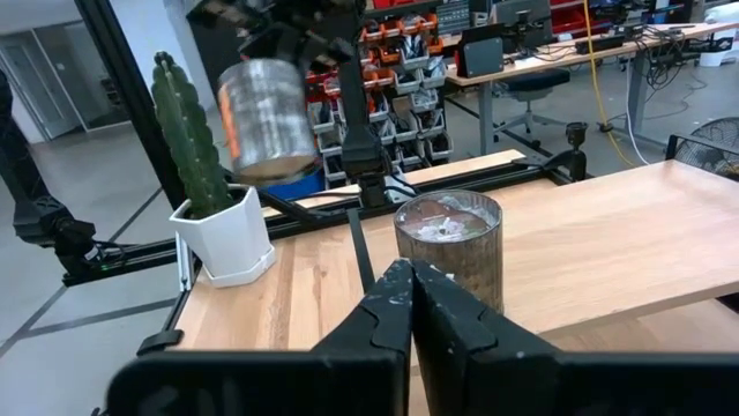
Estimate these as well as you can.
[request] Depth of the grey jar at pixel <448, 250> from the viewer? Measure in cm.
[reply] 23.8cm.
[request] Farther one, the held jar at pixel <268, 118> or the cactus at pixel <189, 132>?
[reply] The cactus.
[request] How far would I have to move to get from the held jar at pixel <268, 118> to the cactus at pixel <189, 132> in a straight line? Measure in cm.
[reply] 32.4cm.
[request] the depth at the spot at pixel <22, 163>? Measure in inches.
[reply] 25.6in.
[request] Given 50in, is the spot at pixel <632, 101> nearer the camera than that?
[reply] No.
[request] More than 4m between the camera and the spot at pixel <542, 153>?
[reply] No.
